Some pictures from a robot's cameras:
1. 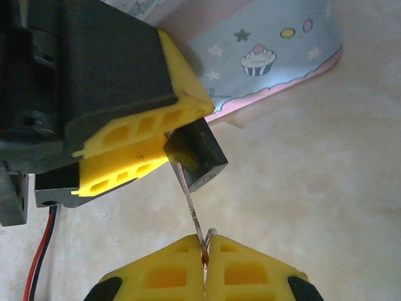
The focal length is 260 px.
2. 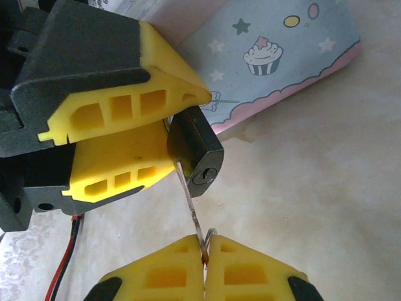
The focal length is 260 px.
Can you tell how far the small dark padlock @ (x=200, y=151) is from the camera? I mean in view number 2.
approximately 9.1 cm
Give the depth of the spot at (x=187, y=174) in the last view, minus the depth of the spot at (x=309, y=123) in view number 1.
-3.1 cm
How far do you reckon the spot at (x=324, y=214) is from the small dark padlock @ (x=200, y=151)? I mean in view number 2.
approximately 5.9 cm
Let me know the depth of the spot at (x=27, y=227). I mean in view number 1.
approximately 29.0 cm
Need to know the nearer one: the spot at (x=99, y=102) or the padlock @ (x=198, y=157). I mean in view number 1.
the spot at (x=99, y=102)
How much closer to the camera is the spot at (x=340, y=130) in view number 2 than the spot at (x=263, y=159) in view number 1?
2.3 cm
